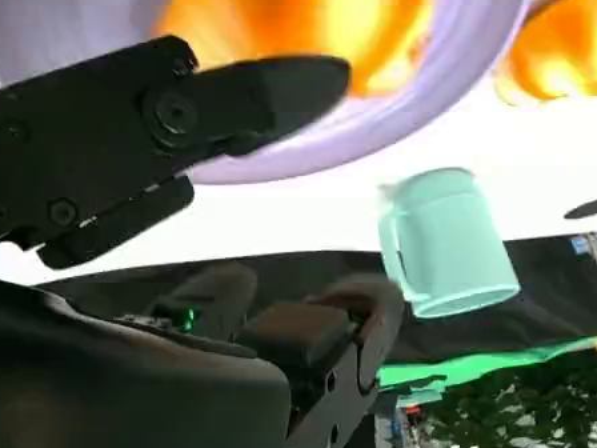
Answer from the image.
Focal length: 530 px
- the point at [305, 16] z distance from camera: 0.17 m
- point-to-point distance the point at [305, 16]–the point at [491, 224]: 0.26 m
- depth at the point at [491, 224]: 0.38 m
